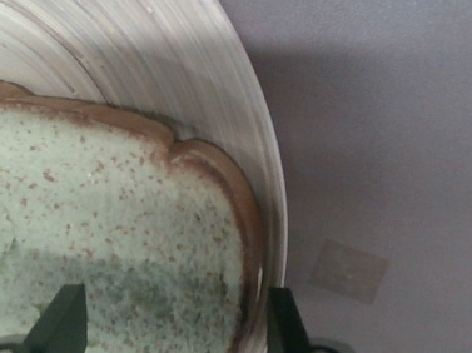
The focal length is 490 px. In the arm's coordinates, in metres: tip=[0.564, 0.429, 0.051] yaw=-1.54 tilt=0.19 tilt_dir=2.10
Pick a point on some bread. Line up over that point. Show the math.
Bread: pixel (51, 192)
Spot straight below the gripper: (180, 310)
Error right in the image ≈ -0.048 m
Error up in the image ≈ 0.037 m
Image right, in the arm's axes = (cos(yaw), sin(yaw)) = (cos(-1.54), sin(-1.54)) = (0.031, -1.000)
Image up, in the arm's axes = (-sin(yaw), cos(yaw)) = (1.000, 0.031)
Move = error right × image right + error up × image up = -0.048 × (0.031, -1.000) + 0.037 × (1.000, 0.031) = (0.036, 0.049) m
Goal = tip + move = (0.564, 0.429) + (0.036, 0.049) = (0.600, 0.478) m
Distance to move = √(0.036² + 0.049²) = 0.061 m
Lined up before moving (within 0.02 m)? 0.061 ≥ 0.02, so no
